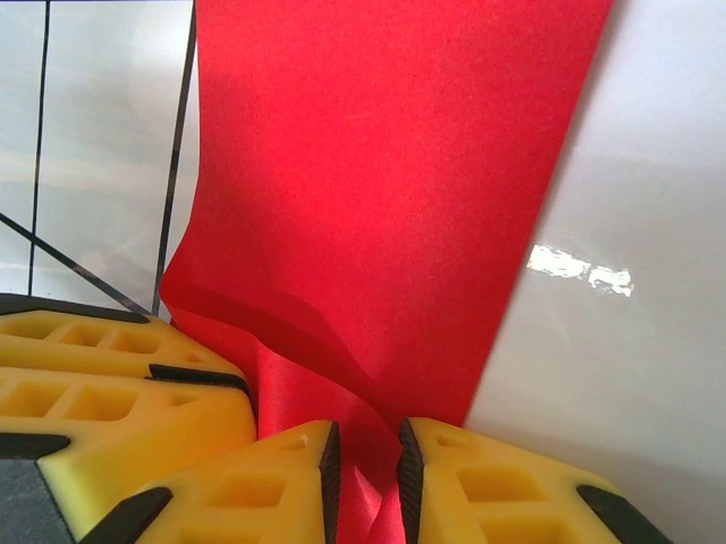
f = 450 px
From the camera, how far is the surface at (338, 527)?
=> 104 mm
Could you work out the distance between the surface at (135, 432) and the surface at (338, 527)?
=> 52 mm
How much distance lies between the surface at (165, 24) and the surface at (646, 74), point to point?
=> 131 mm
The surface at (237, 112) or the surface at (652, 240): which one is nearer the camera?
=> The surface at (652, 240)
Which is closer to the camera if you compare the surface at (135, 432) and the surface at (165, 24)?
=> The surface at (135, 432)
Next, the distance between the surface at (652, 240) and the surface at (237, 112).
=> 96 mm
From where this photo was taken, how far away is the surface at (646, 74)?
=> 67 mm
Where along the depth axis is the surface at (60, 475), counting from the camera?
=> 70 mm
